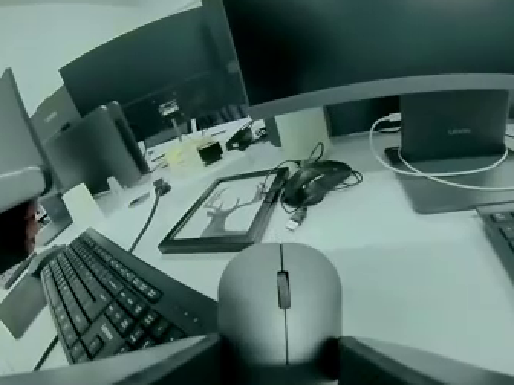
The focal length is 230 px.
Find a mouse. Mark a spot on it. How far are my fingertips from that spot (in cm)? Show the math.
Where the fingertips would meet: pixel (269, 326), depth ≈ 10.7 cm
Mouse: pixel (312, 181), depth ≈ 30.6 cm
Forward = object depth - fingertip depth = 30.6 - 10.7 = 19.9 cm
Right of the fingertips ≈ 4.6 cm
Down from the fingertips ≈ -10.3 cm
Total distance = sqrt(forward^2 + right^2 + down^2) = sqrt(19.9^2 + 4.6^2 + (-10.3)^2) = 22.9 cm
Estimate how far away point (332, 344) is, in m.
0.10
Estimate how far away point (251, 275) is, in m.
0.10
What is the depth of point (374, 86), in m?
0.20
